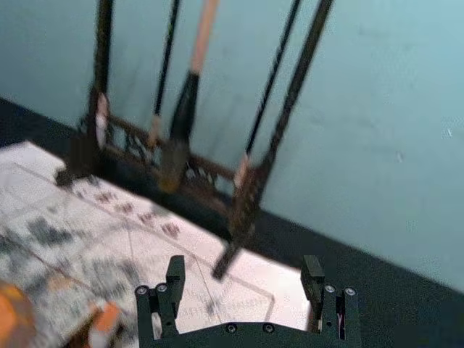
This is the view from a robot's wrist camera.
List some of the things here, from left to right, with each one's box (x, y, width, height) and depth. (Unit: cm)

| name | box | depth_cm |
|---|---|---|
| dark wooden rack | [57, 0, 275, 278] | 34.7 |
| orange and white object | [88, 302, 33, 46] | 16.6 |
| orange and white object | [96, 94, 13, 55] | 36.6 |
| thin black rod | [154, 0, 26, 116] | 28.7 |
| wooden-handled black brush | [159, 0, 60, 193] | 31.8 |

